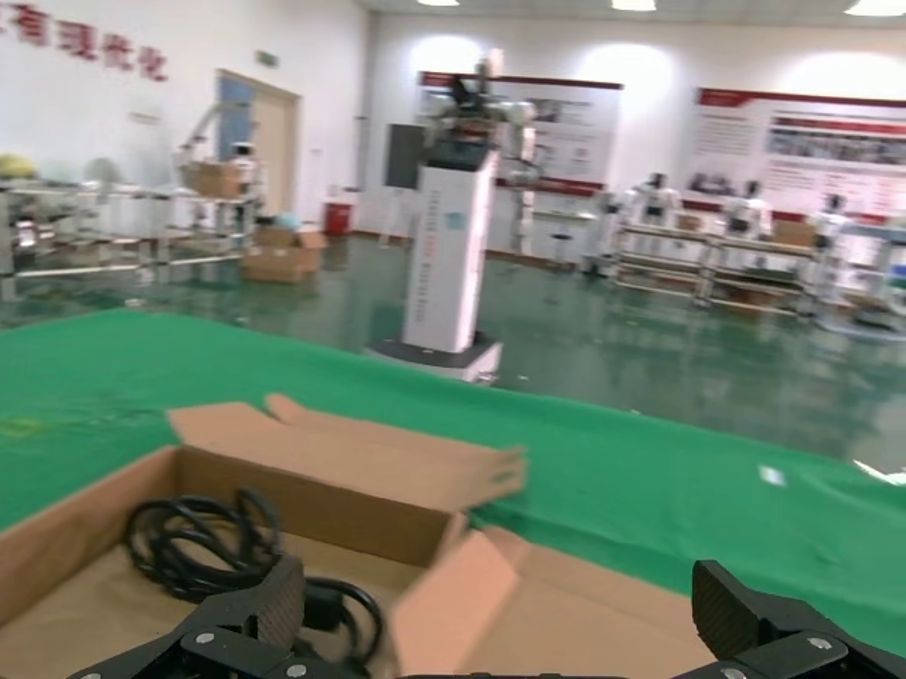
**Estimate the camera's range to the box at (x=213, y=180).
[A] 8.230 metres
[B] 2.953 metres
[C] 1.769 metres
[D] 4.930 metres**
D

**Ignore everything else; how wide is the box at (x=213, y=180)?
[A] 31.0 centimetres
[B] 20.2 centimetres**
A

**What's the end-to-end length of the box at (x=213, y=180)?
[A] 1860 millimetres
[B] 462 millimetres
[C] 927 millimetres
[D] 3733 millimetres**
B

